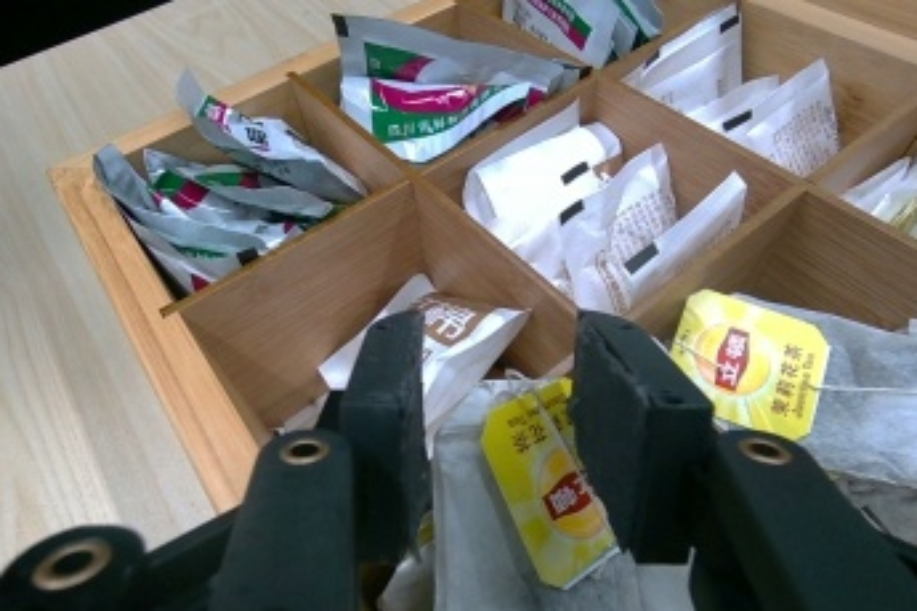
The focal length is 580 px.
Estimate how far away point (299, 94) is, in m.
0.19
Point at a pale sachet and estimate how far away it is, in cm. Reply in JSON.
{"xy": [264, 144], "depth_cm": 16.6}
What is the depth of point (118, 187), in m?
0.16
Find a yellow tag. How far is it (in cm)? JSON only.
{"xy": [748, 351], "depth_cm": 12.7}
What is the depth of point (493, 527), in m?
0.10
